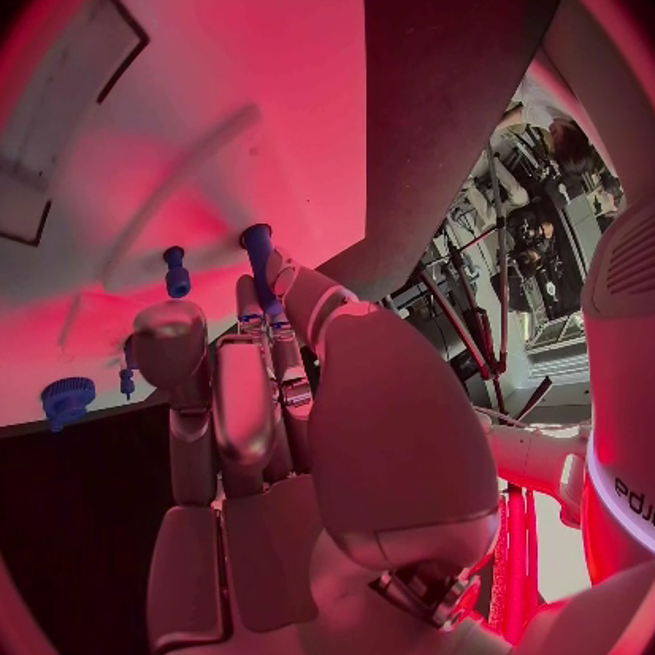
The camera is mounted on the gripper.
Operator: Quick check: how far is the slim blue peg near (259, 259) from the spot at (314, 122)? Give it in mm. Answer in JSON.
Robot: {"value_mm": 66}
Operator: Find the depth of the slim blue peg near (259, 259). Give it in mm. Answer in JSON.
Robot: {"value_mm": 116}
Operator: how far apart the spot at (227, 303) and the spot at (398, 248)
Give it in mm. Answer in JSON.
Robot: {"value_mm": 259}
